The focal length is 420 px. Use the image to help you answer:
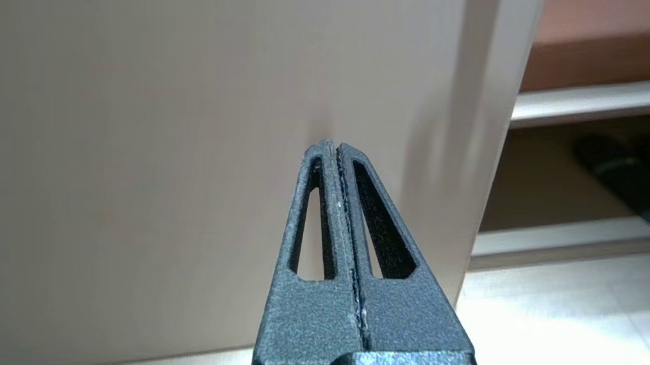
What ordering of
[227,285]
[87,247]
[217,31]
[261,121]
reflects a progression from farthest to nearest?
[227,285], [87,247], [261,121], [217,31]

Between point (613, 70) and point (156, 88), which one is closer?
point (156, 88)

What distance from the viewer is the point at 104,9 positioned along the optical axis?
357 millimetres

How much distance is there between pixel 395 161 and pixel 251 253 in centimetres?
26.0

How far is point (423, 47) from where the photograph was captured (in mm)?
427

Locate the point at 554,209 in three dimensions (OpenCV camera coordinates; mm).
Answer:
(503, 58, 956)

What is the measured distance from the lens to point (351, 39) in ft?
1.35

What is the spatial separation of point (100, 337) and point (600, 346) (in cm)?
93.4

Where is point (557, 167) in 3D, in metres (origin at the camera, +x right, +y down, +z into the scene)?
(0.552, -0.037, 1.032)

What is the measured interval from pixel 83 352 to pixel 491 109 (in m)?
0.85

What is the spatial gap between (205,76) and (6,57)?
0.19 metres

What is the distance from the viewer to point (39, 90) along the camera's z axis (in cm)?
40.2

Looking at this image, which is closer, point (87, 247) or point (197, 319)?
point (87, 247)

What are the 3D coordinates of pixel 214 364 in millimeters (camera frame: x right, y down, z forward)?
(-217, 355, 812)

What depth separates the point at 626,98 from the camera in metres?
0.64

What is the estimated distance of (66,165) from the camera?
0.47 metres

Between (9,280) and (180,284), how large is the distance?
25.8 cm

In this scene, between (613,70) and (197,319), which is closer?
(613,70)

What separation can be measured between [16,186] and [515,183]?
97.0 cm

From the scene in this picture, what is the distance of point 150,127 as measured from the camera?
45.0 centimetres

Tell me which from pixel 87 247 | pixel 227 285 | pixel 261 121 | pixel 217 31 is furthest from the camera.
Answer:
pixel 227 285

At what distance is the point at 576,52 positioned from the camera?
623 mm

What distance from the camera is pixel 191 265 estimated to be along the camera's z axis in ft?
2.09
